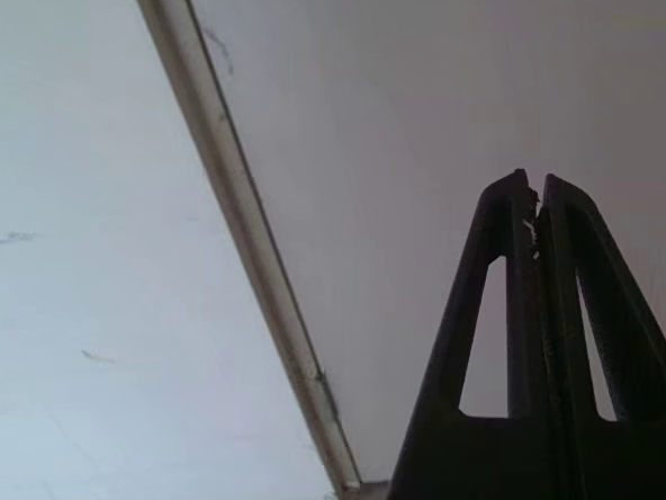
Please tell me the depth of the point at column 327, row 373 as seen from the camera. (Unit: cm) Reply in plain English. About 106.5 cm from the camera.
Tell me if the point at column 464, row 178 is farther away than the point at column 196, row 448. no
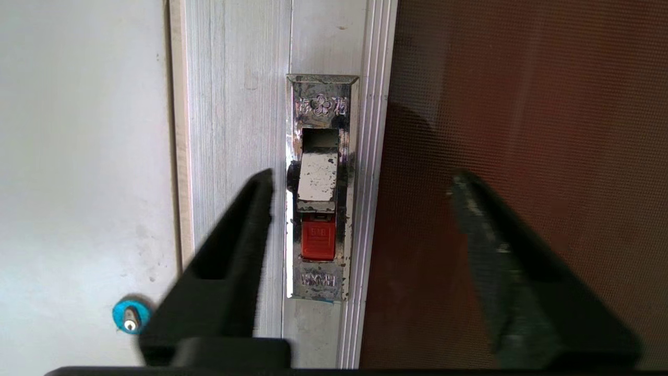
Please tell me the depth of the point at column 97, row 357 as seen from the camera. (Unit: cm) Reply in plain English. About 42.4 cm from the camera.
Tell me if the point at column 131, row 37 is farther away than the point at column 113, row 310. no
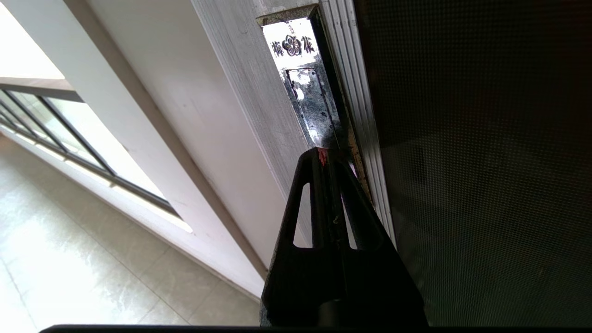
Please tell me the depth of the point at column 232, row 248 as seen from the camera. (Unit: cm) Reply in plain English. About 118.6 cm from the camera.
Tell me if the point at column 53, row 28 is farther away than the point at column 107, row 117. no
